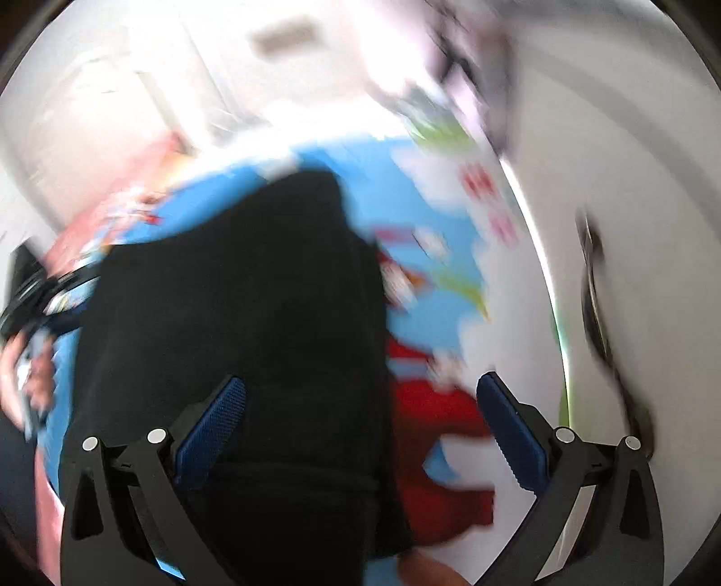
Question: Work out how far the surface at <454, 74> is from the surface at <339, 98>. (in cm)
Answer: Straight line: 31.2 cm.

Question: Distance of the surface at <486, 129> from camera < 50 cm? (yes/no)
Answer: Yes.

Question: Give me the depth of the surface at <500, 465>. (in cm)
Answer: The surface at <500, 465> sits about 12.1 cm away.

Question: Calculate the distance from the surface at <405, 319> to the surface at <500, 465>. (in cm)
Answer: Approximately 11.0 cm.

